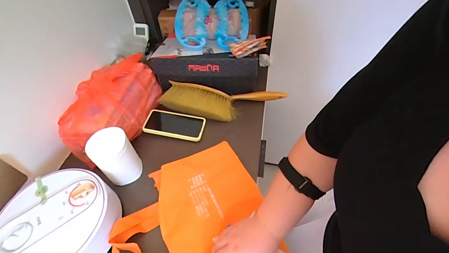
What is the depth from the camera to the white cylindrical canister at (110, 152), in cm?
51.5
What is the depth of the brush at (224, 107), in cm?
68.0
